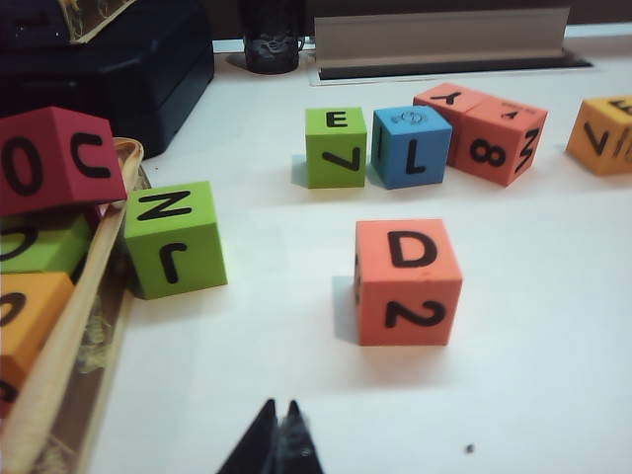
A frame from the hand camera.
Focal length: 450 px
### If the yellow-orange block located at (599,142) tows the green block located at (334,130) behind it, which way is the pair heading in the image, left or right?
Right.

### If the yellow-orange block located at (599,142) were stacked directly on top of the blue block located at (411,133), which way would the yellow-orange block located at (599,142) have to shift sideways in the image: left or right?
Left.

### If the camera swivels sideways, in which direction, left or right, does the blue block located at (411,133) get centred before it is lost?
Right.

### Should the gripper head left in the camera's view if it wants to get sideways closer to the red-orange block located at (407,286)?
No.

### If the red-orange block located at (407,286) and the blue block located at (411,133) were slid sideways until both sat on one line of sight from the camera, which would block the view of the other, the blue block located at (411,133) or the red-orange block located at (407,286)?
The red-orange block.

